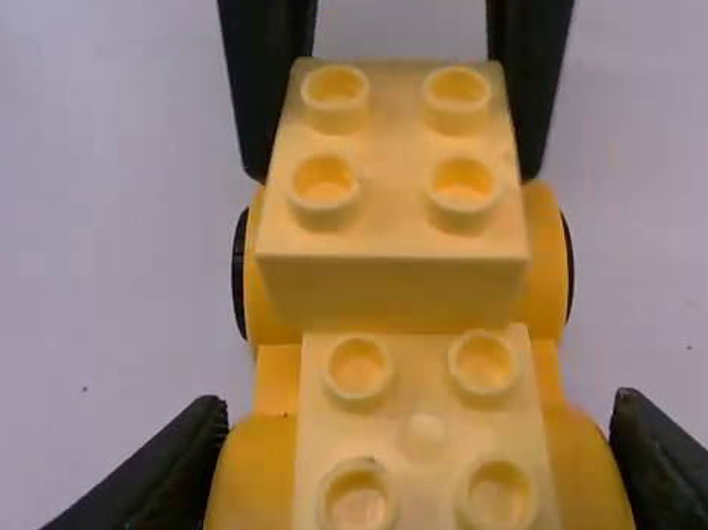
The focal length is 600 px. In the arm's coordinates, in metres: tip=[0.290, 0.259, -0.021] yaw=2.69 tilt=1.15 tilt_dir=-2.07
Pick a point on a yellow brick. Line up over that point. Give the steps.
Yellow brick: at (393, 280)
Spot straight below the gripper: (417, 429)
Error right in the picture ≈ -0.005 m
Error up in the picture ≈ 0.008 m
Picture right, in the arm's axes = (cos(yaw), sin(yaw)) = (cos(2.69), sin(2.69)) = (-0.900, 0.436)
Picture up, in the arm's axes = (-sin(yaw), cos(yaw)) = (-0.436, -0.900)
Move = error right × picture right + error up × picture up = -0.005 × (-0.900, 0.436) + 0.008 × (-0.436, -0.900) = (0.001, -0.009) m
Goal = tip + move = (0.290, 0.259) + (0.001, -0.009) = (0.291, 0.250) m
Length of the move = √(0.001² + (-0.009)²) = 0.009 m
Lined up before moving (within 0.02 m)? 0.009 < 0.02, so yes
